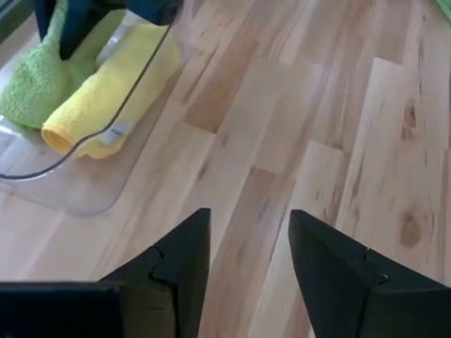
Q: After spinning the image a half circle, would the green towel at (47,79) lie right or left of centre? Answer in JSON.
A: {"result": "right"}
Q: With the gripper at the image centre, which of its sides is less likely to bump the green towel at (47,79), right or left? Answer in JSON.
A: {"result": "right"}
